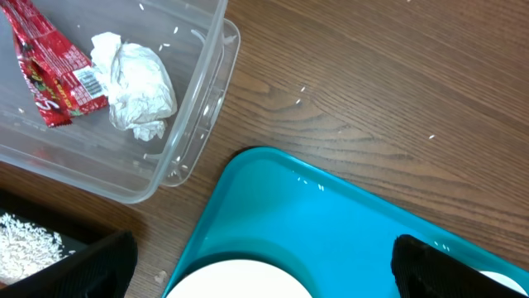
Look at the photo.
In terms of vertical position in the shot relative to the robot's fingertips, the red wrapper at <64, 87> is further up.
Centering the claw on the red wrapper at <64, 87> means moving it 19 cm left and 1 cm up.
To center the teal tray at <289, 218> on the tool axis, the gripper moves 3 cm right and 13 cm down.
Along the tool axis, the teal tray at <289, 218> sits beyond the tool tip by 17 cm.
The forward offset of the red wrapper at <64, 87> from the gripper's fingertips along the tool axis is 19 cm.
